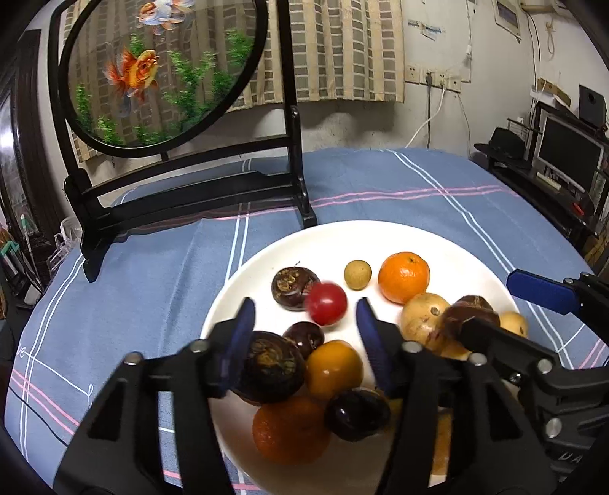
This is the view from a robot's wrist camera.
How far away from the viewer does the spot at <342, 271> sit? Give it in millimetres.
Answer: About 218 mm
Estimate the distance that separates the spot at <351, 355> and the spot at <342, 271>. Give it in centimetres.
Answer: About 10 cm
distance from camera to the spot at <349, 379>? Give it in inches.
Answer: About 5 in
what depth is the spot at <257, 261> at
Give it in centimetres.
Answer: About 20 cm
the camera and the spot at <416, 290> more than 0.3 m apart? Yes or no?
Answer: No
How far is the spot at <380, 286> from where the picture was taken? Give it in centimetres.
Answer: About 19 cm
